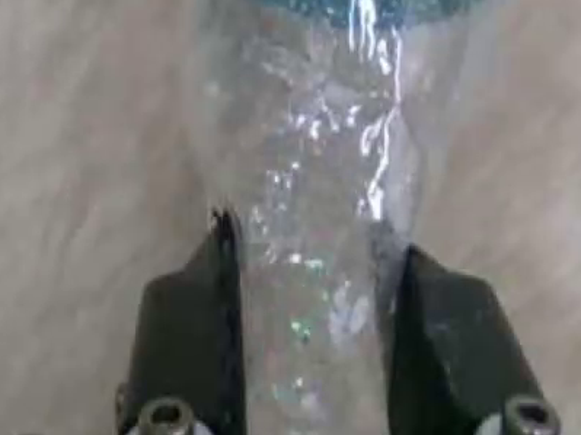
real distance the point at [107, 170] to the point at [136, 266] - 0.020 metres
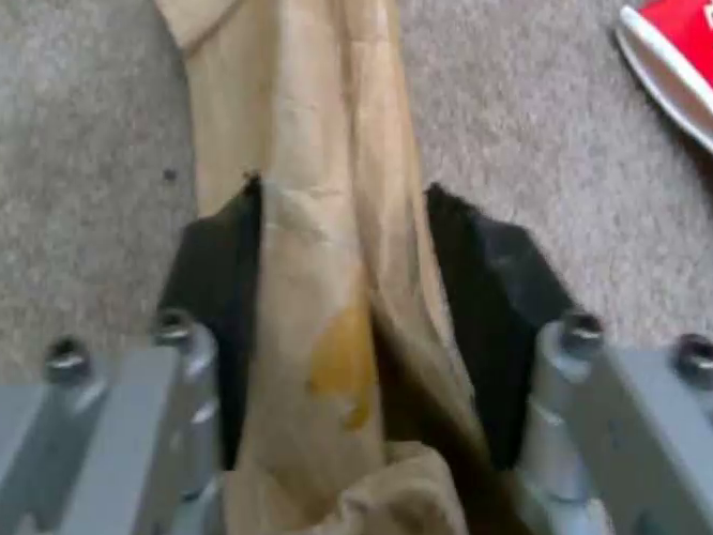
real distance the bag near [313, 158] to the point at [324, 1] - 0.034 metres
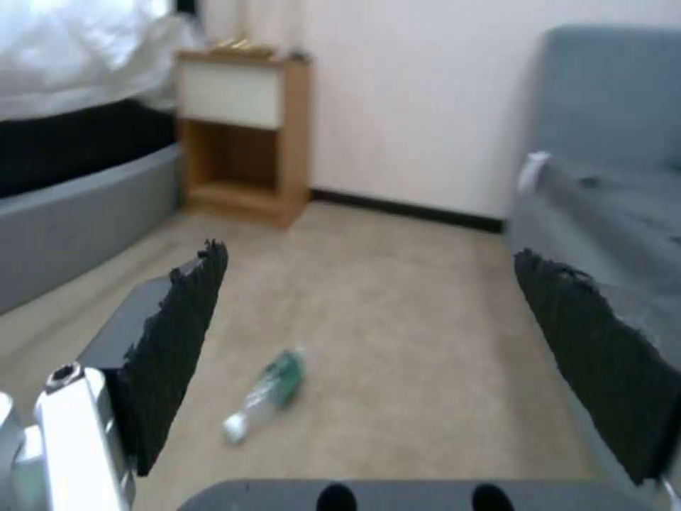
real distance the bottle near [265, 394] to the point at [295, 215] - 0.813 metres
